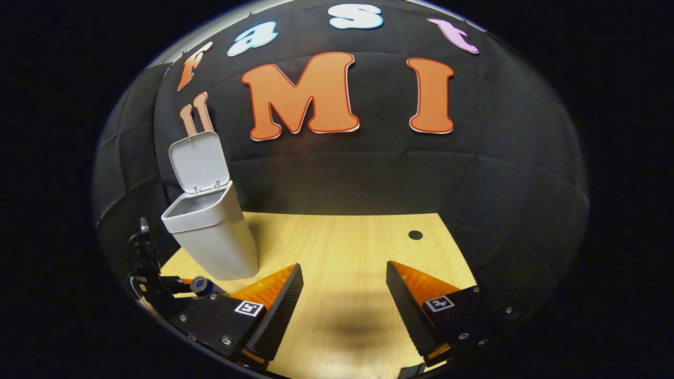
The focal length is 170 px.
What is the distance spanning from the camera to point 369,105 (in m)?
0.393

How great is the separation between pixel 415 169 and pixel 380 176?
0.119 meters

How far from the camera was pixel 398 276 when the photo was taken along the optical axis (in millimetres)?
114

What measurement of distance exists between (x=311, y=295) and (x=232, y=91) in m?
0.745

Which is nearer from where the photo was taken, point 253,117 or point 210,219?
point 210,219

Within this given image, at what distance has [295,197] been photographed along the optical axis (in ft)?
2.009

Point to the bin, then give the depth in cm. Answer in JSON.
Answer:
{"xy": [212, 237], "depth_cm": 30.8}

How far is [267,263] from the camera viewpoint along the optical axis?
0.456 meters

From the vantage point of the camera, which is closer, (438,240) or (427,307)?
(427,307)

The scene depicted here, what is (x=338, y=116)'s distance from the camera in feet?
1.371

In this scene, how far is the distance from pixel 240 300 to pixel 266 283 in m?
0.034

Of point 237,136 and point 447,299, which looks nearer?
point 447,299

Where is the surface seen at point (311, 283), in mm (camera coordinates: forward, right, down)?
(392, -69, 273)

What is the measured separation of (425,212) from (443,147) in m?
0.291

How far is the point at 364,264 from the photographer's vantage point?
440 millimetres

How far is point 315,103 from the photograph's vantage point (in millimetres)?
401

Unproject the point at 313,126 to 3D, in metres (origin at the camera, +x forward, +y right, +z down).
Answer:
(0.443, -0.071, -0.220)

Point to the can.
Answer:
(202, 286)

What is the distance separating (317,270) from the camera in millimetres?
433
